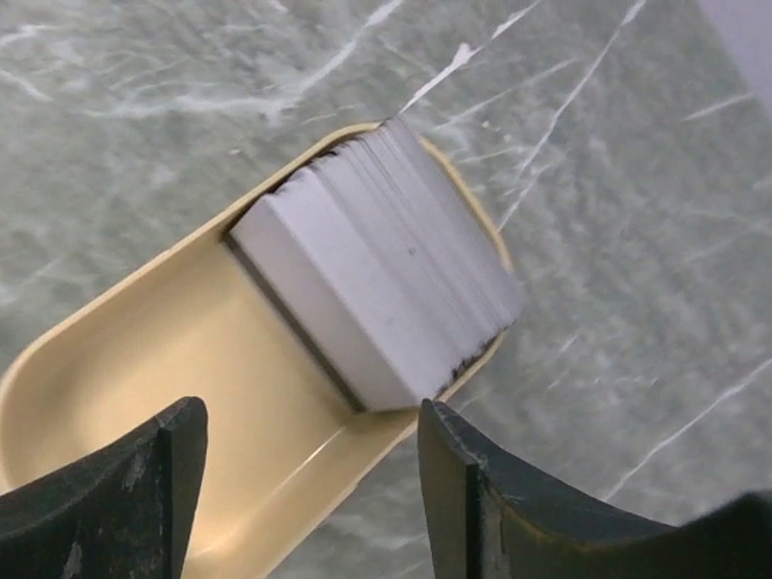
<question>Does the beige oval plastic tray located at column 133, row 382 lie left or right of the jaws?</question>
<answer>Confirmed: left.</answer>
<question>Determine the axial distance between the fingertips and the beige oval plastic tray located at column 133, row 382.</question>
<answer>Estimated 2.0 in.</answer>
